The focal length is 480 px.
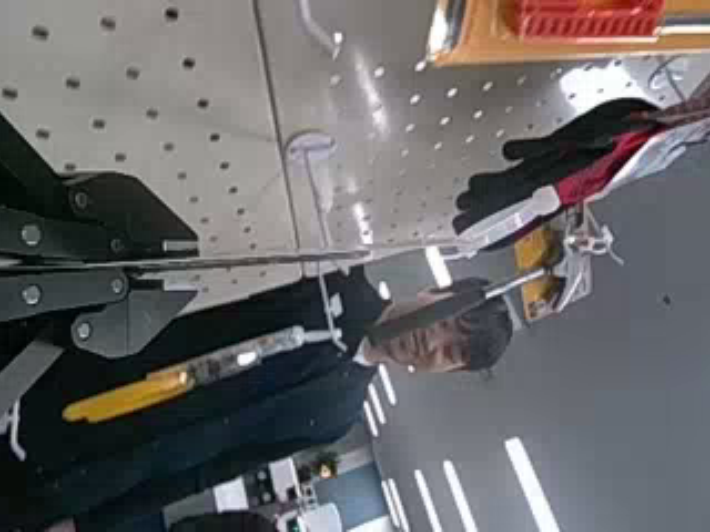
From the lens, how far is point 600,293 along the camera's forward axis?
1.921 m

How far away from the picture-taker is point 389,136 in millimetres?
366

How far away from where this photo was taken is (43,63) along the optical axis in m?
0.245

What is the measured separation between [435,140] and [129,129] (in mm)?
220

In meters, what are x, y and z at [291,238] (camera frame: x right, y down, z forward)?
(-0.058, -0.026, 0.456)

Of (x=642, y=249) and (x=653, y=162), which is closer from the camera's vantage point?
(x=653, y=162)

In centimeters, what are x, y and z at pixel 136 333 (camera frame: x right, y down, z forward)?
(-5.3, 1.7, 12.3)

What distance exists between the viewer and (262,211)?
404mm

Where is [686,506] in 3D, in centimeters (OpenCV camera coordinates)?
(121.2, 88.3, 164.3)

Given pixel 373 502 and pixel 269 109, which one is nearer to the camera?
pixel 269 109

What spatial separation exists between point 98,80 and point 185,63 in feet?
0.145

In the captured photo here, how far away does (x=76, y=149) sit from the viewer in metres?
0.295

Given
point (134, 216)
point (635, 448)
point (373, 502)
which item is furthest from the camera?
point (373, 502)

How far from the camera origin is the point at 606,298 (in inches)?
74.23

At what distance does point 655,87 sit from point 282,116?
33.8cm

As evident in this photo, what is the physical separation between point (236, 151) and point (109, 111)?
0.079 meters

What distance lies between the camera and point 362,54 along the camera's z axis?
294mm

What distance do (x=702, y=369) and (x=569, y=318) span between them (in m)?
0.668

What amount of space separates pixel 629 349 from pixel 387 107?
6.098 feet

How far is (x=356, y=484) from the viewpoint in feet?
26.160

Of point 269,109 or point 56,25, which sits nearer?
point 56,25

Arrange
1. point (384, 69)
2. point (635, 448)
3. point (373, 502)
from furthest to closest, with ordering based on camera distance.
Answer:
point (373, 502) → point (635, 448) → point (384, 69)

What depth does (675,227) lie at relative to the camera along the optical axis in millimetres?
1495
